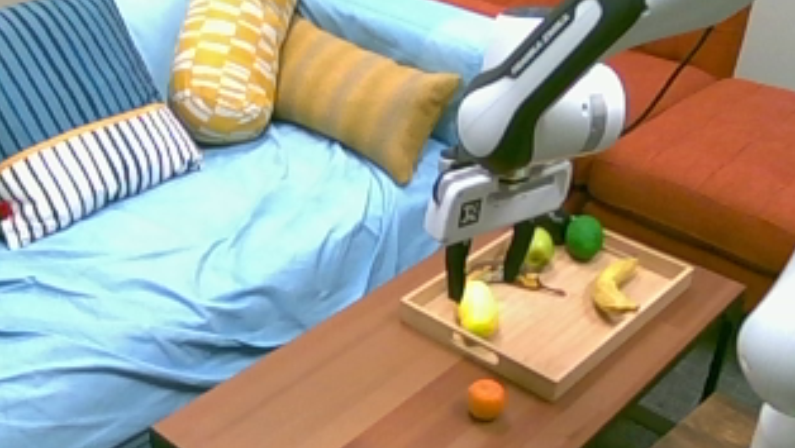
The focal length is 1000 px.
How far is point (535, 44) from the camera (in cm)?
89.2
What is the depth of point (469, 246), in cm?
116.1
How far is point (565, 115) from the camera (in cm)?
96.2
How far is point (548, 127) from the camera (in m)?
0.95
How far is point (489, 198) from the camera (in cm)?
113.3
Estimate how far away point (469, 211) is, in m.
1.12
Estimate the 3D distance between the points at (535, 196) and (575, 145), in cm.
19.0
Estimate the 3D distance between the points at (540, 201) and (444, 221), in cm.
15.3
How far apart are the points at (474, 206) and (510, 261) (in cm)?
14.7
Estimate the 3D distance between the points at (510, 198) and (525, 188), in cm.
2.6
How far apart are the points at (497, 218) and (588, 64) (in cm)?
31.0
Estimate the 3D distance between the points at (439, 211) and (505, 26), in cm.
20.7
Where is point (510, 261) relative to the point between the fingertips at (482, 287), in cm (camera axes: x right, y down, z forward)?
3.5, -3.2, 0.6
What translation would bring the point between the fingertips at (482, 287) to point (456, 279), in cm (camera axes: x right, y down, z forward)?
-3.6, -0.8, -4.8
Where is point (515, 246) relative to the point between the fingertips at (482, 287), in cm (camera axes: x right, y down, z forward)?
3.9, -5.0, -1.0
